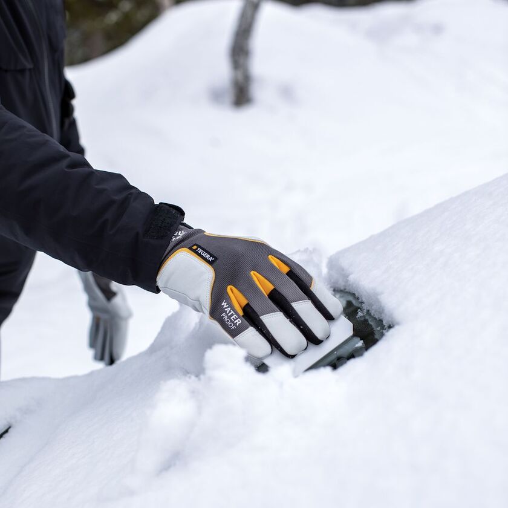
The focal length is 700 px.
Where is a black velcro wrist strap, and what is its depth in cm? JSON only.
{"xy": [164, 221], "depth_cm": 79.7}
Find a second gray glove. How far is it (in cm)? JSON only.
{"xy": [107, 317], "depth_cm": 144.7}
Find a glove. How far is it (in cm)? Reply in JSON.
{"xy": [247, 292], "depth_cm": 77.9}
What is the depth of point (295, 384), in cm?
68.9
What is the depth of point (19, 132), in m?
0.762
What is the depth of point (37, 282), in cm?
193.9
